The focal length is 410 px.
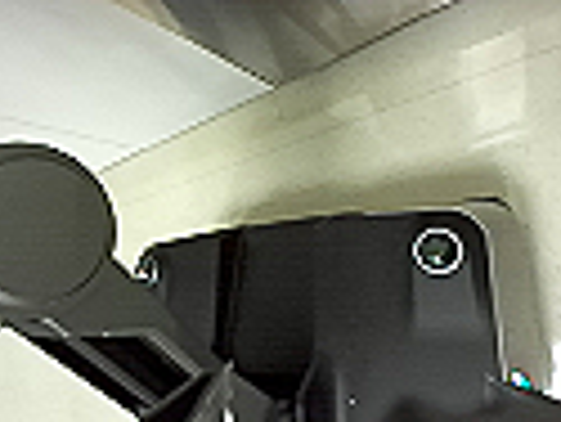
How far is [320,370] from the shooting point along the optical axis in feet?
1.684

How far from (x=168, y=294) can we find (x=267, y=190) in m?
0.337

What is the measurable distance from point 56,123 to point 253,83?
0.450 meters

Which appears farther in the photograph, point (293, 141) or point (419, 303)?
point (293, 141)

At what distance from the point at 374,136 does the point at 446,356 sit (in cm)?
47.1

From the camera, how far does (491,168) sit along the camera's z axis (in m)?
0.668

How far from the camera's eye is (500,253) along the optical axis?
45.0 cm

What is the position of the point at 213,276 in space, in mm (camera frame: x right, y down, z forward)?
(-112, 109, 679)

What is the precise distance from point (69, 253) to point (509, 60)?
716 mm

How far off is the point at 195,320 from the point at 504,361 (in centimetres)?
46.3

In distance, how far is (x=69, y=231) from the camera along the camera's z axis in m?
0.299

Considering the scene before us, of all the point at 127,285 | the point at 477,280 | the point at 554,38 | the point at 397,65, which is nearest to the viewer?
the point at 127,285

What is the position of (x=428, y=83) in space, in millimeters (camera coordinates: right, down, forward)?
(276, -239, 743)

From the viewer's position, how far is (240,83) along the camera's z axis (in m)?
0.822

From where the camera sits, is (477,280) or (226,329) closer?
(477,280)

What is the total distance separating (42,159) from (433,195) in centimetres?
61.4

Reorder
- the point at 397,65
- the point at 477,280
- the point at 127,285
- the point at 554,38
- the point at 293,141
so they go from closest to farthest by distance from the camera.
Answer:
the point at 127,285
the point at 477,280
the point at 554,38
the point at 397,65
the point at 293,141

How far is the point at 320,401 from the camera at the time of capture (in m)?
0.498

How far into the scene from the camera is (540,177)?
626mm

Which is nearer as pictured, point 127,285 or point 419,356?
point 127,285

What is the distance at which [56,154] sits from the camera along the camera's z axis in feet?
0.987

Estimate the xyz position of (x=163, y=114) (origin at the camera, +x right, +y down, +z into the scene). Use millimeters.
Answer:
(-262, -218, 920)

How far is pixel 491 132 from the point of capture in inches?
26.56
